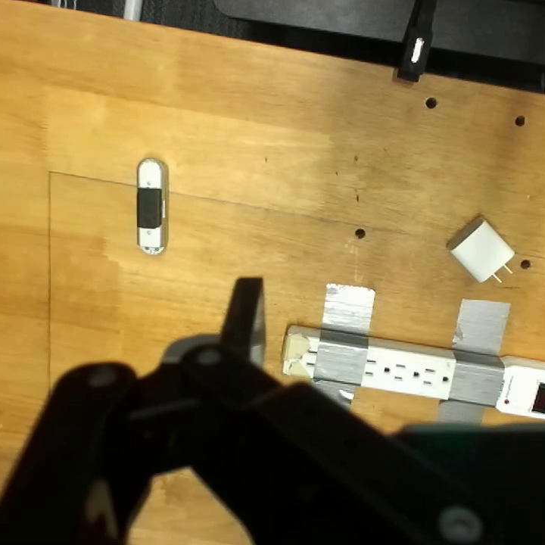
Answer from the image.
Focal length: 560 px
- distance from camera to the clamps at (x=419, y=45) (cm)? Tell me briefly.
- 47.1 cm.
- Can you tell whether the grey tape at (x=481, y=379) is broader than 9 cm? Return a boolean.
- false
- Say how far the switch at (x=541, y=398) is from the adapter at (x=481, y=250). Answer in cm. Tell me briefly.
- approx 15.8 cm
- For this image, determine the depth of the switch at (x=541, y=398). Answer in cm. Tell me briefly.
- Around 53.4 cm.
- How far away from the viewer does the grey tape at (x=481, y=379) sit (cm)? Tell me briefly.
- Close to 53.1 cm.
